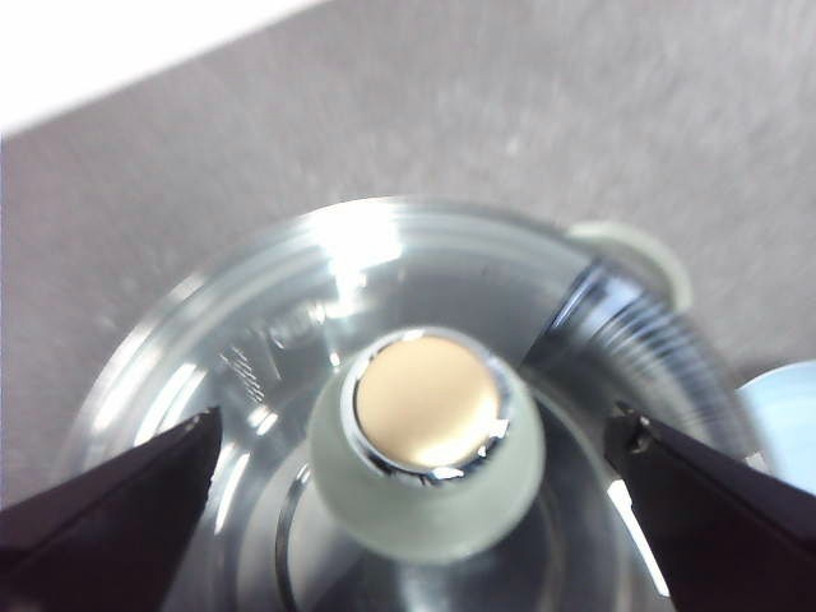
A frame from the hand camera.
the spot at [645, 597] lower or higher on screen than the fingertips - Lower
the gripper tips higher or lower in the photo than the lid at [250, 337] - Lower
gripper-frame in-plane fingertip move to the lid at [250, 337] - Left 69 millimeters / down 24 millimeters
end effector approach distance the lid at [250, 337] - 106 millimeters
